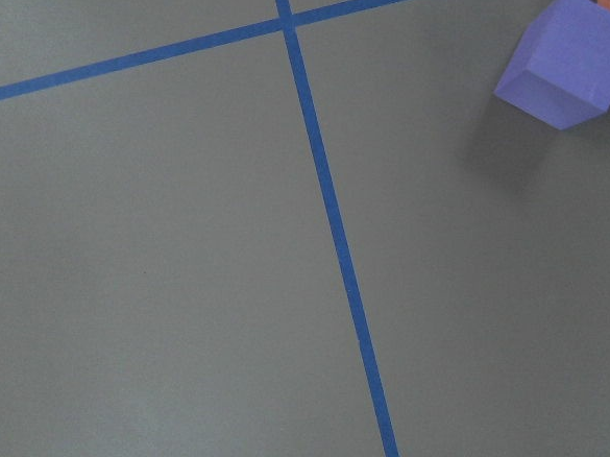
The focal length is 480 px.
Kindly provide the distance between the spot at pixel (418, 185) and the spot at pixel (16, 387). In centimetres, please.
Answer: Around 35.7 cm
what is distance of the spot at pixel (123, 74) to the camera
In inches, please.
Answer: Around 15.1 in
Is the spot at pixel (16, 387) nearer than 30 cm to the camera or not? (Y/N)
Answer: N
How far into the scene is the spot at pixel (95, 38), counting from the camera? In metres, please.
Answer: Around 0.382 m
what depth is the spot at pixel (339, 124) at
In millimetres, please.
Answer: Around 378 mm
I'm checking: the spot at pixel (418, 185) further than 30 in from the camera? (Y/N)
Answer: N
